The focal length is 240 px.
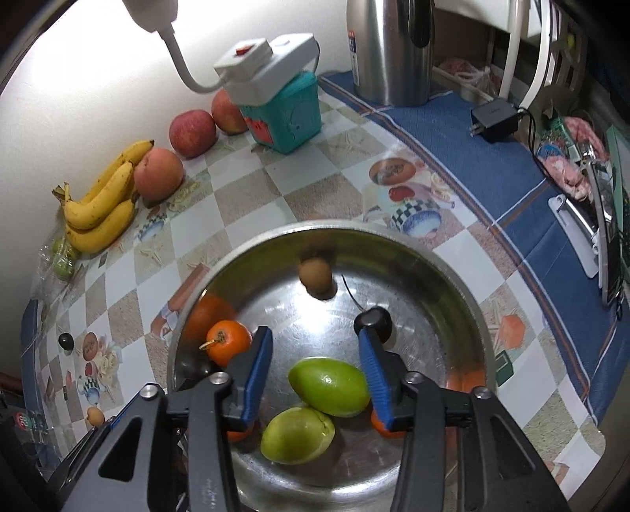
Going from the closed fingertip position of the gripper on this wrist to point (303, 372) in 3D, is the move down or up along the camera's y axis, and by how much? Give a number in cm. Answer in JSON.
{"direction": "down", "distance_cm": 2.8}

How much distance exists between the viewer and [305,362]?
149mm

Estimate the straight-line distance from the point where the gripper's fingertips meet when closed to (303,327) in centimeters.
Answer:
5.6

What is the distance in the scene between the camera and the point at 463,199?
0.20 metres

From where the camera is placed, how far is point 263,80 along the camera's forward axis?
0.530 feet

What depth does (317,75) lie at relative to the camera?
0.35 m

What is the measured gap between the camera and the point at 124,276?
238 millimetres

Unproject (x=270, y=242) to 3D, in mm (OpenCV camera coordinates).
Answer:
(-33, -22, 181)

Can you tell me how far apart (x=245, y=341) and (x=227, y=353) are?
1.6 cm

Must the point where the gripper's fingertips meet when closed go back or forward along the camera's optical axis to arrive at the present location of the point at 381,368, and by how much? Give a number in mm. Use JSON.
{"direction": "back", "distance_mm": 48}

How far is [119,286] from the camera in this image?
0.767 ft

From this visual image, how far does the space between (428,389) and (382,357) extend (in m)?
0.03

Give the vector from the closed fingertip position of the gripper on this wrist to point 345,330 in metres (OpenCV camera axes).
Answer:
(0.023, 0.008, 0.048)

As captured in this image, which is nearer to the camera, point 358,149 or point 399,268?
point 399,268

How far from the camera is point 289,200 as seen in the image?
0.23 metres

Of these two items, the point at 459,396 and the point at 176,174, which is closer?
the point at 459,396

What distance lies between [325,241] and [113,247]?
32.1cm

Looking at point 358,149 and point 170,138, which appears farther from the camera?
point 170,138

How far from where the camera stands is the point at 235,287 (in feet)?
0.61

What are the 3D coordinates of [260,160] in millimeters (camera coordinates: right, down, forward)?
(-65, -135, 268)

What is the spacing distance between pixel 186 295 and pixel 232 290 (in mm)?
64

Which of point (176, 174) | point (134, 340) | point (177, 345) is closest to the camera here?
point (177, 345)

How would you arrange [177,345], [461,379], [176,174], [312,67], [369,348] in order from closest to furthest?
[369,348] → [461,379] → [177,345] → [176,174] → [312,67]

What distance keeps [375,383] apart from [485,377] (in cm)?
9.8

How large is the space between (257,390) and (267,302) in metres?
0.12

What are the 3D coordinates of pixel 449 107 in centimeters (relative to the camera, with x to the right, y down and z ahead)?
(21.4, -25.8, 27.1)

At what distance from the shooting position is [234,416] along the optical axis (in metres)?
0.06
